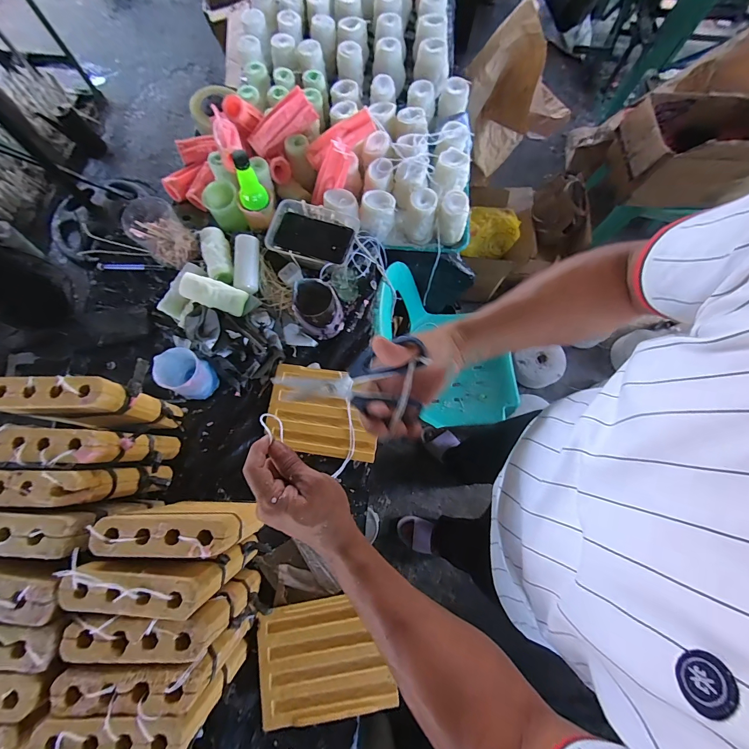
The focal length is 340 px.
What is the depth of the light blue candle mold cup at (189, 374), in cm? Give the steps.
Edges: (153, 357), (217, 389)
Real size: about 13.1 cm
Size in pixels = sqrt((217 - 153)^2 + (389 - 357)^2) = 72 px
Depth = focal length * real size / size in pixels = 340 * 13.1 / 72 = 61.9 cm
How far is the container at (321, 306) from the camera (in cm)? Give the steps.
Edges: (318, 279), (318, 340)
Real size: about 11.6 cm
Size in pixels = 340 - 279 = 61 px
Depth = focal length * real size / size in pixels = 340 * 11.6 / 61 = 64.7 cm
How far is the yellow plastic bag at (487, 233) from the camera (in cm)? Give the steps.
Edges: (461, 255), (516, 214)
Real size: about 25.3 cm
Size in pixels = sqrt((516 - 461)^2 + (255 - 214)^2) = 69 px
Depth = focal length * real size / size in pixels = 340 * 25.3 / 69 = 124.7 cm
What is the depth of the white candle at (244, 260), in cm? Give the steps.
Edges: (246, 234), (246, 292)
Real size: about 11.9 cm
Size in pixels = 292 - 234 = 58 px
Depth = focal length * real size / size in pixels = 340 * 11.9 / 58 = 69.8 cm
